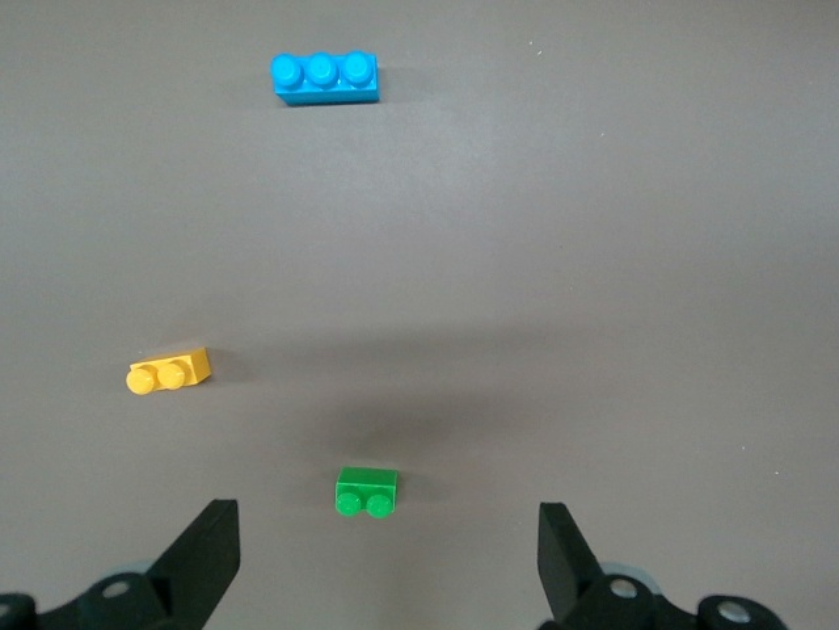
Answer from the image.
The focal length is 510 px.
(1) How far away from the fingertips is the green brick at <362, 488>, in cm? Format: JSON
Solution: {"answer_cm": 38.9}
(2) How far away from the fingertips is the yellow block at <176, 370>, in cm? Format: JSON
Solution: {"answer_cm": 40.2}
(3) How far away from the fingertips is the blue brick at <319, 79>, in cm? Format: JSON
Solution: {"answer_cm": 40.8}
